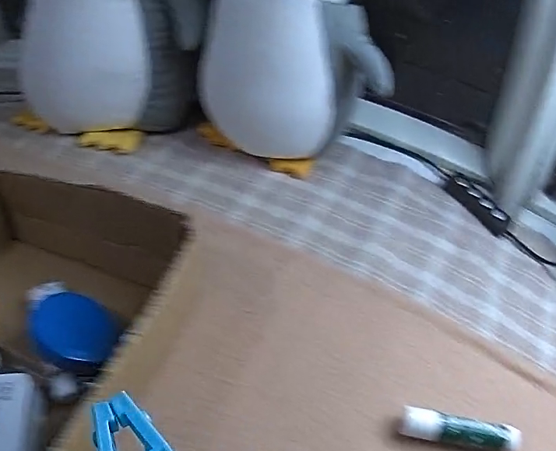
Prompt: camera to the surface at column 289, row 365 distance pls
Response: About 0.261 meters.

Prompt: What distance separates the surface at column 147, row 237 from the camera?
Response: It's about 0.268 meters away.

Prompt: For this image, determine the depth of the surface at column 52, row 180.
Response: I'd say 0.271 meters.

